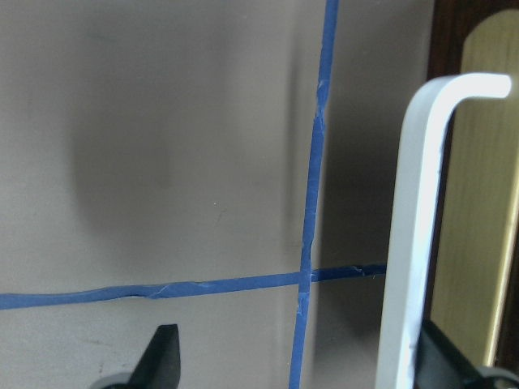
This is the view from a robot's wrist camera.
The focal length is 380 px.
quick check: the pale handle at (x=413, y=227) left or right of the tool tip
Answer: Right.
